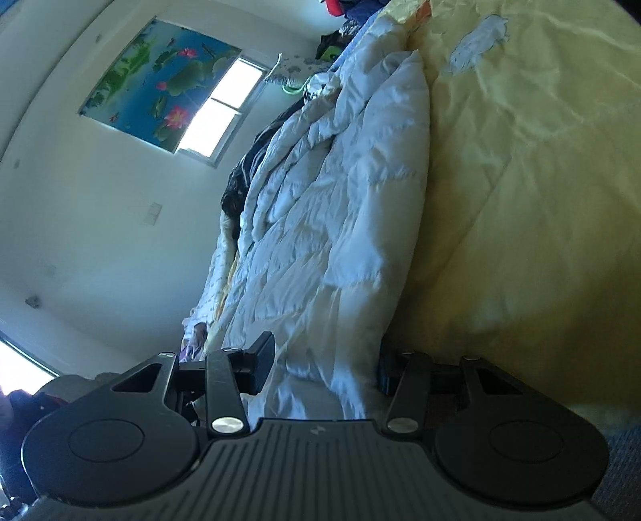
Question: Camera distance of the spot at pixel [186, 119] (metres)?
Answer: 2.133 metres

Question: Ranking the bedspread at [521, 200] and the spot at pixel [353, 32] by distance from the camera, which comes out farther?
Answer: The spot at pixel [353, 32]

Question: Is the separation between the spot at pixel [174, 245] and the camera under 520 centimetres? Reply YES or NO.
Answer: YES

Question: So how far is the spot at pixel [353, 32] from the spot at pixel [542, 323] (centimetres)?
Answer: 188.8 centimetres

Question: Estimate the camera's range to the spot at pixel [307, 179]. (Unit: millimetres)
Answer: 382 millimetres

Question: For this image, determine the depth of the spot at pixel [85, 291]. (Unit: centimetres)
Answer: 195.9 centimetres

